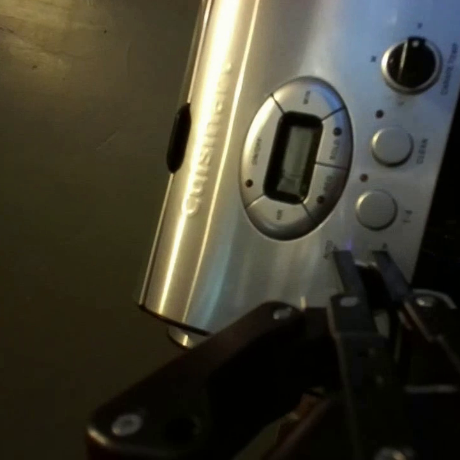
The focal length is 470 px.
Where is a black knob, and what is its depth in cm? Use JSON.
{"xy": [411, 64], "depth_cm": 16.7}
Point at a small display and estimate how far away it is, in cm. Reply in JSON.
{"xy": [298, 158], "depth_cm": 18.2}
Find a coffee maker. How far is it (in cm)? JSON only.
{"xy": [238, 255], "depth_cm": 18.4}
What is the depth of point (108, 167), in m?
0.484
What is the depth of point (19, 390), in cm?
47.9
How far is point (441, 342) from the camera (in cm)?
10.2
